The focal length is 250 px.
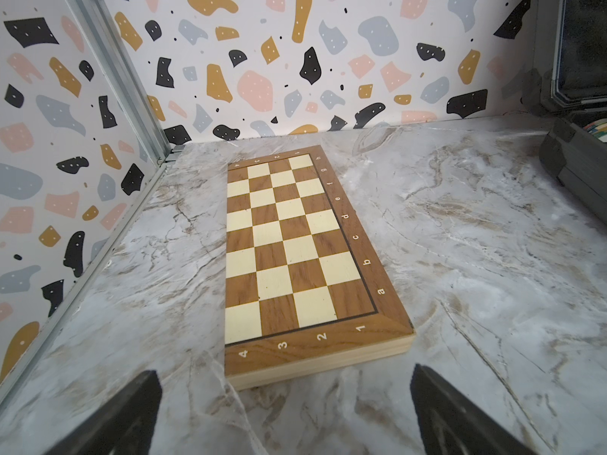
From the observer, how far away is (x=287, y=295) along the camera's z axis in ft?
0.605

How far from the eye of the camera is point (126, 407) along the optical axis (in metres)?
0.069

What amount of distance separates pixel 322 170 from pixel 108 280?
251 millimetres

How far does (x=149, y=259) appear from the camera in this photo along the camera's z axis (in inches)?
10.29

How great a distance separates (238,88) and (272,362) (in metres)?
0.390

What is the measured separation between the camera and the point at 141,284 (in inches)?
9.43

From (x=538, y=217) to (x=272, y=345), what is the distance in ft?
0.900

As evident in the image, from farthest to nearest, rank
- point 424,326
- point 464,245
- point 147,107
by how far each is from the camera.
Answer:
1. point 147,107
2. point 464,245
3. point 424,326

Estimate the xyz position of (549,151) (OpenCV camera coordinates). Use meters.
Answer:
(0.253, -0.073, 0.286)

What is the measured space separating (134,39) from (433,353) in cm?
50.9

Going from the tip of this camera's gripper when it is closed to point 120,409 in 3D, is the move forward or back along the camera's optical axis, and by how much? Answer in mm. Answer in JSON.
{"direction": "back", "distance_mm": 25}

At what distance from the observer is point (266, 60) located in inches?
15.10

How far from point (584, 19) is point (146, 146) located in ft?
1.889

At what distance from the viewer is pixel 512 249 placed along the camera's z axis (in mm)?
237

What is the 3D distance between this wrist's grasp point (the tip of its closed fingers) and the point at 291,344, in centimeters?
6.9

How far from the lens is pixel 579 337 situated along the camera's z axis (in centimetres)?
18.3

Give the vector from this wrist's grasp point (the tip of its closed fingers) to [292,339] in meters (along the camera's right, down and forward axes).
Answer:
(-0.001, 0.014, 0.069)

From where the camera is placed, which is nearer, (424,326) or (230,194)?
(424,326)

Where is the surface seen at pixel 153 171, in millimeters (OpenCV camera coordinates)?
(-271, -94, 445)

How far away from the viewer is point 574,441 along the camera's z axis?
5.72 inches

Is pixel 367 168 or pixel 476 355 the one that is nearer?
pixel 476 355

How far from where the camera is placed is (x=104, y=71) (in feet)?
1.207

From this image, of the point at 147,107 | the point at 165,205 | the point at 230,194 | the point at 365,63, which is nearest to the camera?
the point at 230,194

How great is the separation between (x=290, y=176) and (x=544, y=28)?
29.1 cm

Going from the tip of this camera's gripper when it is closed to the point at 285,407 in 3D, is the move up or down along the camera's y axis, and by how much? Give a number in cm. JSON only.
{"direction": "down", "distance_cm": 5.6}

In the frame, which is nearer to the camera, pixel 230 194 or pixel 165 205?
pixel 230 194

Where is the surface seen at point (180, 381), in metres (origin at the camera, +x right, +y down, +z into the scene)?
(-0.089, 0.105, 0.176)
